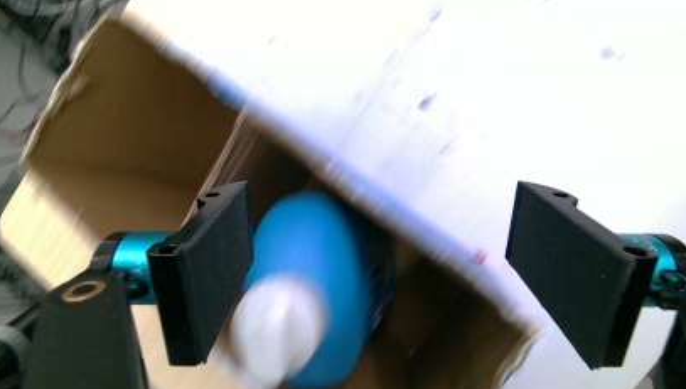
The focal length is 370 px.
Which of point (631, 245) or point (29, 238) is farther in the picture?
point (29, 238)

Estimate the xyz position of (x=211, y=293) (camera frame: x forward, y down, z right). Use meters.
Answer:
(0.081, 0.022, -0.029)

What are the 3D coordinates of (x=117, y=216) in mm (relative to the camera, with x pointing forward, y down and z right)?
(212, 13, -131)

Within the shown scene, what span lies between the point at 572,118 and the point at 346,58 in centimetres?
19.3

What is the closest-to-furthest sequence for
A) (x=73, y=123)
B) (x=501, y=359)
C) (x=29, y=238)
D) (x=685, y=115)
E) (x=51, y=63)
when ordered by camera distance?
(x=501, y=359) < (x=73, y=123) < (x=685, y=115) < (x=29, y=238) < (x=51, y=63)

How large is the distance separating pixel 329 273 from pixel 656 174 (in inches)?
10.94

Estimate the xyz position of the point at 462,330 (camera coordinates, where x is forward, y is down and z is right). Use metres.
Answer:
(0.240, 0.091, 0.079)

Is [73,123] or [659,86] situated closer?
[73,123]

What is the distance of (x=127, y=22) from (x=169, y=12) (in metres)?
0.237

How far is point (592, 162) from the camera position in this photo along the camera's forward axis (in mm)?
282

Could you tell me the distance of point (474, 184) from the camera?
0.299 metres

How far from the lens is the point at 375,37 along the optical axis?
0.321 meters

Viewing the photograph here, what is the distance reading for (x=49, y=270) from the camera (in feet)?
1.300

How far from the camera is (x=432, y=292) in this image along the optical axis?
1.003ft

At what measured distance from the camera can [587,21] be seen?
0.937 feet

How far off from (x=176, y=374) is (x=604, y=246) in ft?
1.284

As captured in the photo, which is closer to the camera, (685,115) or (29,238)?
(685,115)

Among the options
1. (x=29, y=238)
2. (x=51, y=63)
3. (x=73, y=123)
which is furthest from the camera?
(x=51, y=63)

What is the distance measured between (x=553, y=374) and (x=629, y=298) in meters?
0.270

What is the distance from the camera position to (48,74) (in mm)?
1173

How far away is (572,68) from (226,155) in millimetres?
300

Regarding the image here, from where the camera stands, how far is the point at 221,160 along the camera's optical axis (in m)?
0.333

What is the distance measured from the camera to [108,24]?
0.591 feet
